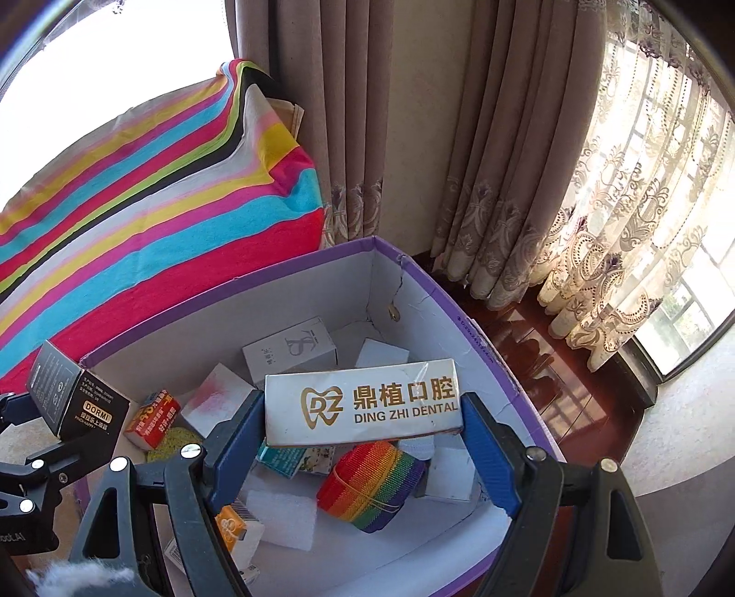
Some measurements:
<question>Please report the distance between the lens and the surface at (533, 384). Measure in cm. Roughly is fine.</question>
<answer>About 82 centimetres</answer>
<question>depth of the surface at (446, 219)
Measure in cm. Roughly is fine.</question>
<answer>About 87 centimetres</answer>
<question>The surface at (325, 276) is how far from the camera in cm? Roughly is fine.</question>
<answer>About 24 centimetres</answer>
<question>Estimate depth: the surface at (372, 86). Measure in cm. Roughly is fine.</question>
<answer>About 41 centimetres</answer>
